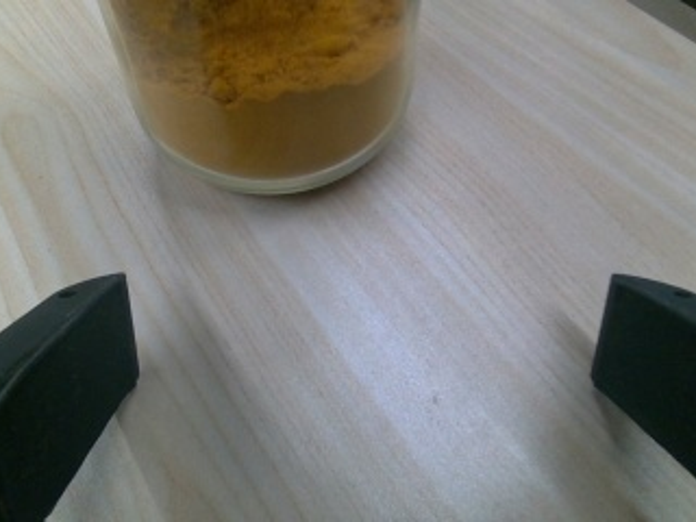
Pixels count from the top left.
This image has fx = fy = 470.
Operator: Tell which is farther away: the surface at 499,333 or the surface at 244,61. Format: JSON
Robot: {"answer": "surface at 499,333"}
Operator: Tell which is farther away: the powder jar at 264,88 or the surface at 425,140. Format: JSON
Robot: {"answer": "surface at 425,140"}
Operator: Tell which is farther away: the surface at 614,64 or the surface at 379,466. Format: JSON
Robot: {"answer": "surface at 614,64"}
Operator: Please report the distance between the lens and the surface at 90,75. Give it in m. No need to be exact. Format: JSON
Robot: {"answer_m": 0.18}
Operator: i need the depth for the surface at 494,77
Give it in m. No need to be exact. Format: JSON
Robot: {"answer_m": 0.18}
